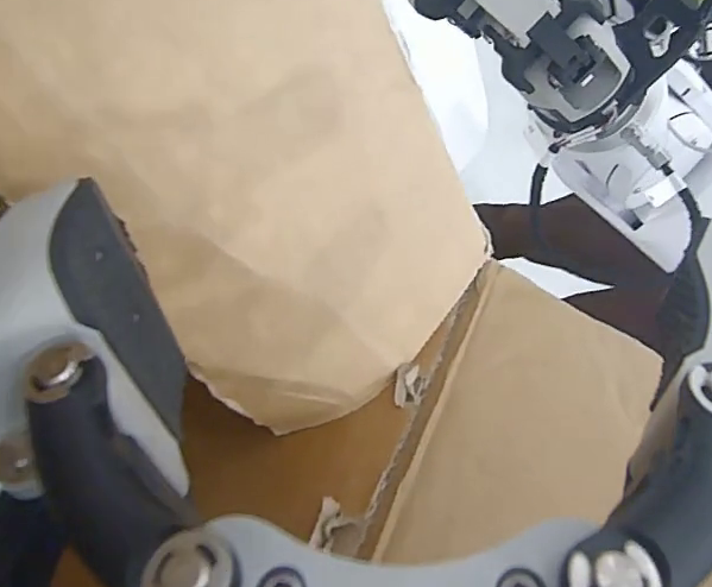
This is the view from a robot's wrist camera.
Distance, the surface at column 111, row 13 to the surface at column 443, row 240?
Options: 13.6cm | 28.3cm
13.6cm
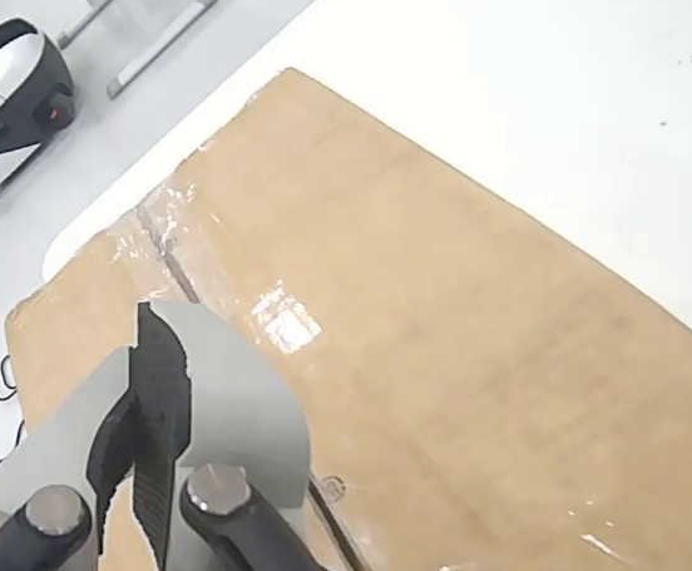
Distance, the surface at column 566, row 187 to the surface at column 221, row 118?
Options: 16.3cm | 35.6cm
35.6cm
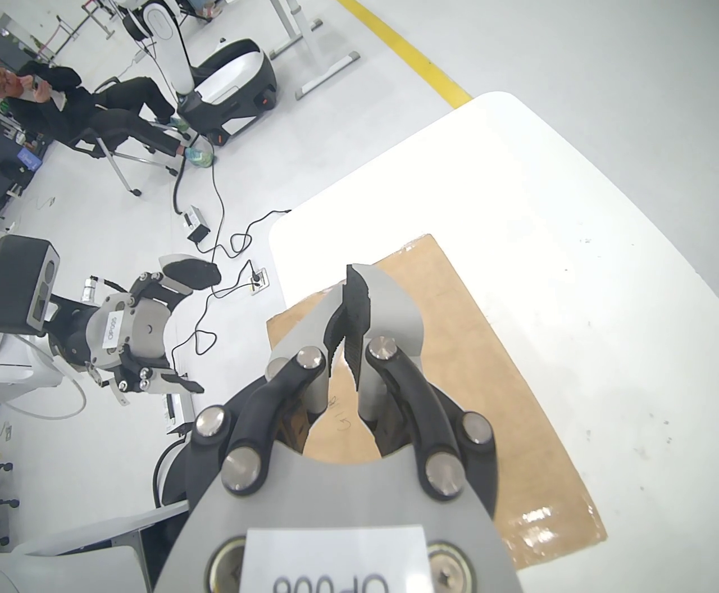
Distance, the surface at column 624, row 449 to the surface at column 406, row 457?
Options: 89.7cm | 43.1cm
43.1cm
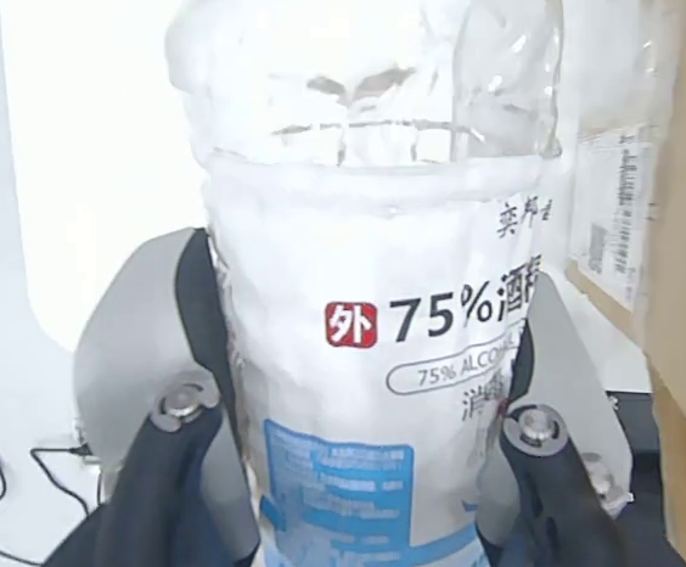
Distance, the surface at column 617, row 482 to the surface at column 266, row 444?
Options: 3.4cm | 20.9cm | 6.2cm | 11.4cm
6.2cm
